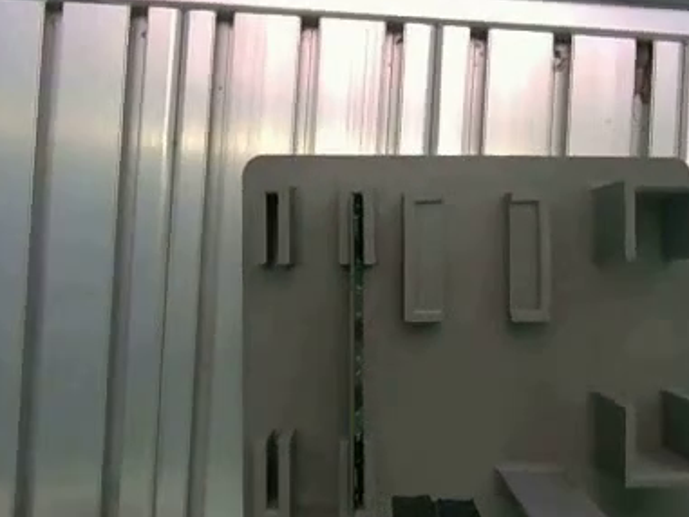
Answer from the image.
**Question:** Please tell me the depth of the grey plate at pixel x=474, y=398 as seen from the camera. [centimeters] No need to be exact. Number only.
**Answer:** 33

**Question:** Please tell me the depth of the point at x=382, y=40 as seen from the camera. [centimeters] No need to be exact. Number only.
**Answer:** 33

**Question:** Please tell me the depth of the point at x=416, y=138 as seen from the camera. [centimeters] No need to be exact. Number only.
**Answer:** 33

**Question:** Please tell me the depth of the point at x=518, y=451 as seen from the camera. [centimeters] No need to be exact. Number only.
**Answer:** 33

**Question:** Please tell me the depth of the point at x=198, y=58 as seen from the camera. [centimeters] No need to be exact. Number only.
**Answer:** 34

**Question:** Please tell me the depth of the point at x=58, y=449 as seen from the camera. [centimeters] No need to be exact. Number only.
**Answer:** 34

